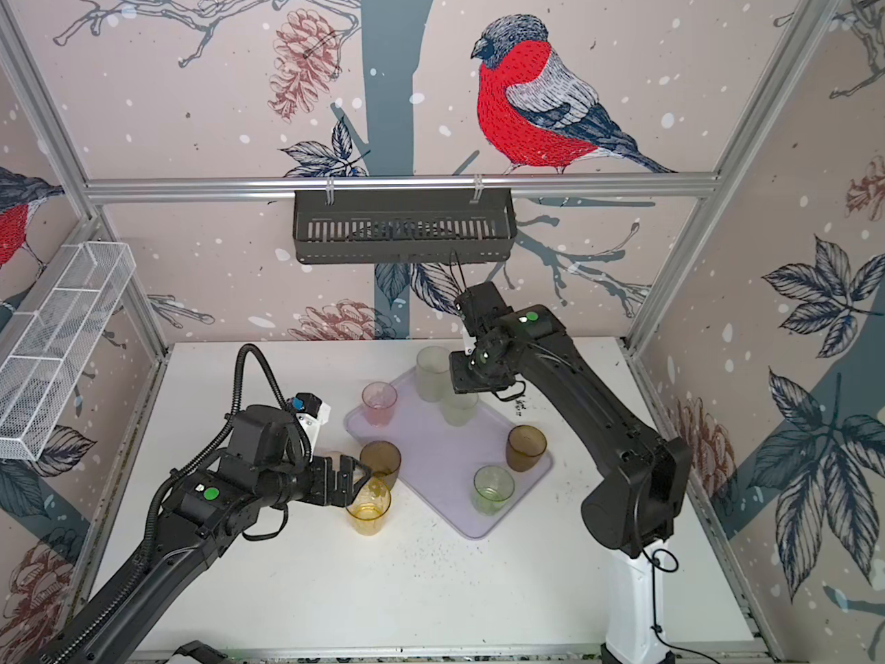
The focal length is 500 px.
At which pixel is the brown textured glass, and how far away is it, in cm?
(526, 444), 99.6 cm
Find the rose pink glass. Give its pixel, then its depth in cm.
(378, 398), 108.2 cm
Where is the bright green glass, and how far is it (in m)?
(492, 488), 0.963 m
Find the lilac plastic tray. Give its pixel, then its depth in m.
(439, 453), 1.005 m
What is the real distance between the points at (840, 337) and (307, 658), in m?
0.922
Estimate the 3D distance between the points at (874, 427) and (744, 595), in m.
0.402
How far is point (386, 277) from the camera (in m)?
1.135
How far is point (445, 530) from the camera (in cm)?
92.4
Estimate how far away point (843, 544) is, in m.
0.704
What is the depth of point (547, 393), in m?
0.631
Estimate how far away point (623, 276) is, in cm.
112.3
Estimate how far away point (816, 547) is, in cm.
75.2
